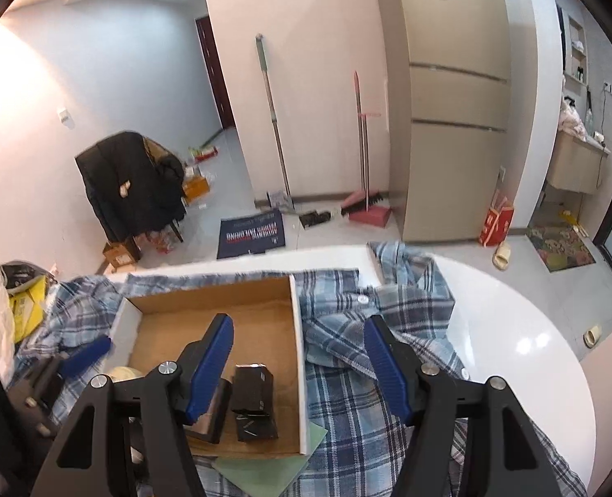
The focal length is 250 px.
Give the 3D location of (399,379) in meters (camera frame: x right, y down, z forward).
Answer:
(0.031, 0.043, 0.071)

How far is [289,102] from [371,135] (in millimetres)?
526

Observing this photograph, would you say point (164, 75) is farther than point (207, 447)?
Yes

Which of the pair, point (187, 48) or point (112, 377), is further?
point (187, 48)

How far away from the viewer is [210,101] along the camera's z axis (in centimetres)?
340.1

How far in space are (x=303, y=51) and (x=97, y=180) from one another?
4.469 ft

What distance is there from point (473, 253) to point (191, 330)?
4.921 ft

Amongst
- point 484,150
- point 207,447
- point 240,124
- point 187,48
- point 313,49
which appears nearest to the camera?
point 207,447

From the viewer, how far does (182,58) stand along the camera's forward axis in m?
2.47

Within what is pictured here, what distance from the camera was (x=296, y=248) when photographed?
146.1cm

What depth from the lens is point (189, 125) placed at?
2.89 metres

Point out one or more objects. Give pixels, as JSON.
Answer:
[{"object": "round white table", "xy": [523, 349]}, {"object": "pale green sheet", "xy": [273, 471]}, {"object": "plaid shirt", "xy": [379, 388]}]

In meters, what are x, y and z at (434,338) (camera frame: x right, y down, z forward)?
(0.125, 0.085, 0.209)

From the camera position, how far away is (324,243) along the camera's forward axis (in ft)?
4.80

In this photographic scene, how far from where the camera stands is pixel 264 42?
1052mm

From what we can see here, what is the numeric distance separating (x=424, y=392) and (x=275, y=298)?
23.9 centimetres

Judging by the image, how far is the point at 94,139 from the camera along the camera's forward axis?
1.39m

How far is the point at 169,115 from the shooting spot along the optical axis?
7.949 feet
